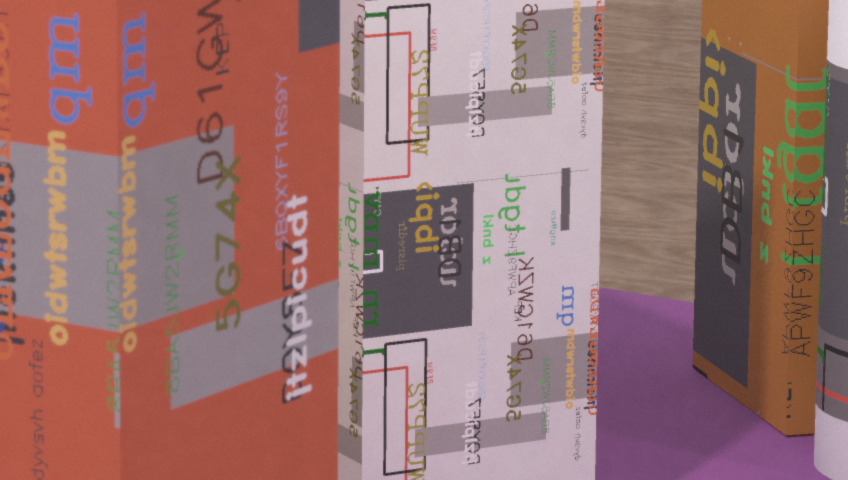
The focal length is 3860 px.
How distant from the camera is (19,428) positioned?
508mm

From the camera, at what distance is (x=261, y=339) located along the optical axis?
1.719ft

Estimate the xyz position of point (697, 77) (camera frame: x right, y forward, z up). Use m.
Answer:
(0.231, 3.260, 0.137)

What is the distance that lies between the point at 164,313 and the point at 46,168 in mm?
25

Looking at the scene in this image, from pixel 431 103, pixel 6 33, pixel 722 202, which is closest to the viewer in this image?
pixel 6 33

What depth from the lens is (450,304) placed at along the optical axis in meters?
0.82

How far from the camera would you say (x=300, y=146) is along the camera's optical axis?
52.6 cm

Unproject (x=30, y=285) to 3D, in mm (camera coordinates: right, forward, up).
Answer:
(-51, 502, -6)

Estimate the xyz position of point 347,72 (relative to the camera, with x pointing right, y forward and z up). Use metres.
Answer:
(-0.016, 0.808, 0.035)

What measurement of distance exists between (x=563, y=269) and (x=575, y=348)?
18 mm

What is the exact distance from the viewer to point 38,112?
1.629 ft

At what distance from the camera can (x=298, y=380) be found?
533mm

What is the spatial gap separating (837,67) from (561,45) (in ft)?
0.29

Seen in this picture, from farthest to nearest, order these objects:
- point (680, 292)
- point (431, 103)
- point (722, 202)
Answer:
point (680, 292)
point (722, 202)
point (431, 103)

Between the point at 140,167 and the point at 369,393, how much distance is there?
0.33m

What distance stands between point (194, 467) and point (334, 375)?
0.03 metres

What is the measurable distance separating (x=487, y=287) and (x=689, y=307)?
9.65 inches

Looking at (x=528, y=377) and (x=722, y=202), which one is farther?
(x=722, y=202)

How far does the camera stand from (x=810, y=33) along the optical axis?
2.994ft

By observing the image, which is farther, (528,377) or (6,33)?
(528,377)

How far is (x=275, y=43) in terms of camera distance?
518 millimetres

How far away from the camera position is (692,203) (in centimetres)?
328.5
